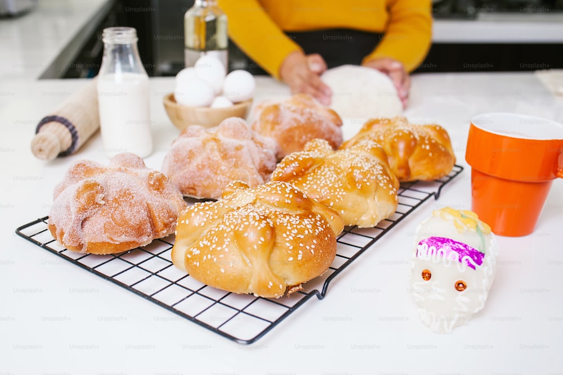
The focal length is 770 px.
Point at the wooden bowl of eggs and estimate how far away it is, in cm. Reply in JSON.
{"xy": [209, 95], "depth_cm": 101.8}
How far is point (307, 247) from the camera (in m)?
0.732
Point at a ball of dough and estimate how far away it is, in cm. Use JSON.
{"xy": [362, 93], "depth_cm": 119.2}
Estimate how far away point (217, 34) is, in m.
1.133
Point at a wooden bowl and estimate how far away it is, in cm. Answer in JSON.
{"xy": [202, 113], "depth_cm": 101.2}
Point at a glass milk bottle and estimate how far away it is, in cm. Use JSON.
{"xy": [124, 95], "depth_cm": 97.8}
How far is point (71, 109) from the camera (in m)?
1.012
